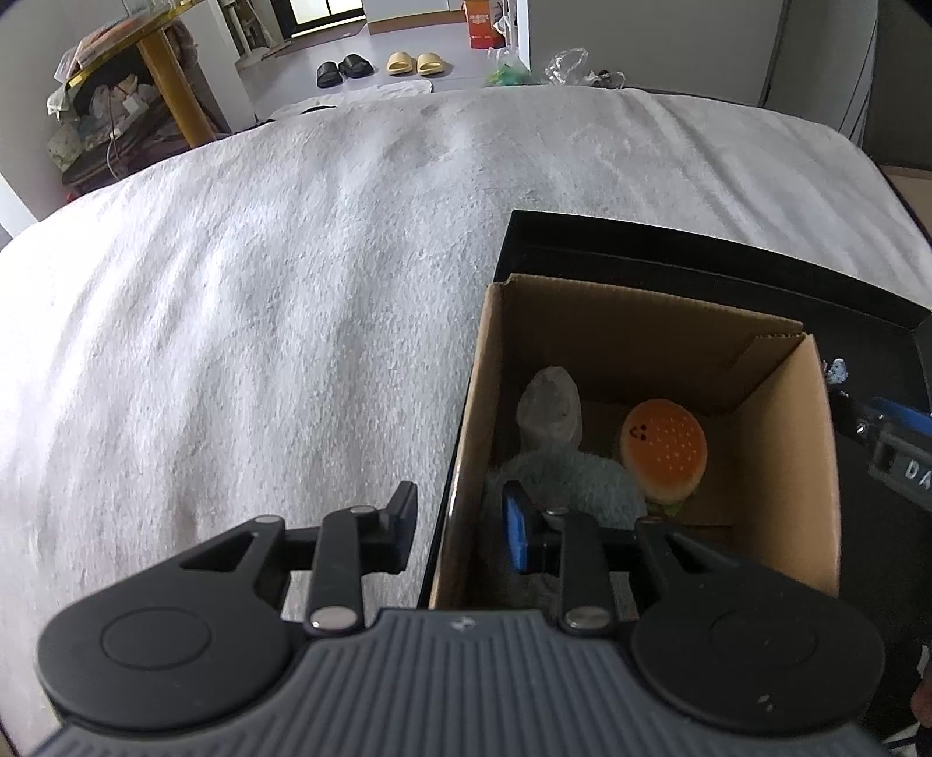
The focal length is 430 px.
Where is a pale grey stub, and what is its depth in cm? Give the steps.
Location: (551, 402)
Opposite edges: (516, 410), (580, 407)
Size in the image = √((580 - 516)² + (410 - 407)²) = 64 px
Physical size ≈ 2.9 cm
Distance = focal length · physical size / size in the image = 430 · 2.9 / 64 = 19.5 cm
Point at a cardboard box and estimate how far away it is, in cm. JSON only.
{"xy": [775, 460], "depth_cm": 15.4}
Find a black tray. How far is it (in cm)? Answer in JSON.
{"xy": [670, 251], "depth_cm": 26.0}
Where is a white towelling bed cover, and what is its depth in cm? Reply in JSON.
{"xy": [262, 292], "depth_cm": 31.4}
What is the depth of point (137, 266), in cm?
37.4
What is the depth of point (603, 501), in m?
0.144
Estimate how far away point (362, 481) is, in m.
0.228
